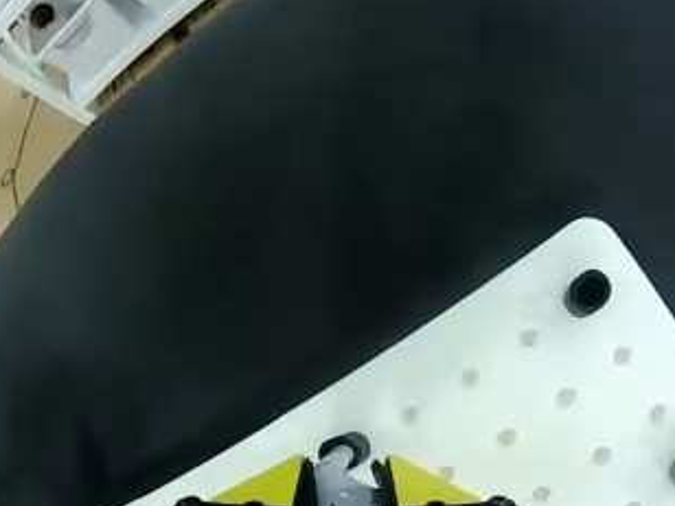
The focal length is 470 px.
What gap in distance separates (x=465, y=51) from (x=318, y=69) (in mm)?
59

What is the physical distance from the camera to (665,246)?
11.5 cm

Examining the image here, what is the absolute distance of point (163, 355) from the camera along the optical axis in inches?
6.64

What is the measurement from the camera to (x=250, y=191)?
17.3cm

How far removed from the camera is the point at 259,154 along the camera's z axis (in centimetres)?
17.7

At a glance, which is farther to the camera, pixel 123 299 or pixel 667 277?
pixel 123 299

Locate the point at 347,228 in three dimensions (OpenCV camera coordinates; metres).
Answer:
(0.003, -0.008, 0.154)

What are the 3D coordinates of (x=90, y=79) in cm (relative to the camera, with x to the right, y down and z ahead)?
(-81.0, -58.2, 129.6)

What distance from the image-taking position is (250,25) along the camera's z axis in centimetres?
20.4

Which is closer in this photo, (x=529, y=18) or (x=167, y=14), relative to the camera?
(x=529, y=18)

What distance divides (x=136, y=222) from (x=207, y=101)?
0.204 feet

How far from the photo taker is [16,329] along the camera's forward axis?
21.2 centimetres

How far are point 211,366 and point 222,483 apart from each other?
0.042 meters

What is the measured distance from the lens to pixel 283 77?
7.27 inches

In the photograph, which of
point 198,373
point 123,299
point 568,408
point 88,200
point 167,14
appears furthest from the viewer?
point 167,14

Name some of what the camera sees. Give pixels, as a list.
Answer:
- earbud [342,476]

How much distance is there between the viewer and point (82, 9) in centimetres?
106.0

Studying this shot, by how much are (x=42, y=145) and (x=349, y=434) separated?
2.015 metres
